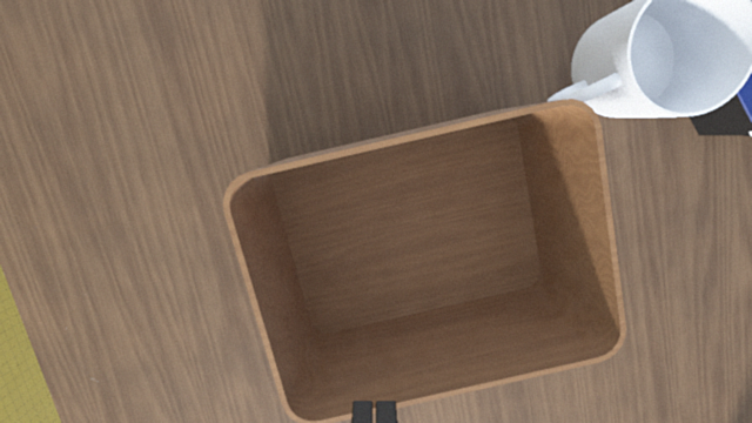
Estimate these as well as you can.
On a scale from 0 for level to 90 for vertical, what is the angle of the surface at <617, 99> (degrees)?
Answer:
89°
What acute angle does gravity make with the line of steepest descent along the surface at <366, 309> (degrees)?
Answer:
90°
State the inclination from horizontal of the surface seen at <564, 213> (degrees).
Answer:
90°
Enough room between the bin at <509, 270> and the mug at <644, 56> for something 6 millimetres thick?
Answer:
yes
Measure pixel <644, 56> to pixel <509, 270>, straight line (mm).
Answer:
218 millimetres
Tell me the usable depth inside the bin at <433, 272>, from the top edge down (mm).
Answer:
125 millimetres
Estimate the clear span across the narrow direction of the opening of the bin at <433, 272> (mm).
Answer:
164 millimetres
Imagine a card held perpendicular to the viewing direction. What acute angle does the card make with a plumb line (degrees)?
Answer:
79°
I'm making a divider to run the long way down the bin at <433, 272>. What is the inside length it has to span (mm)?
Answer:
222 millimetres
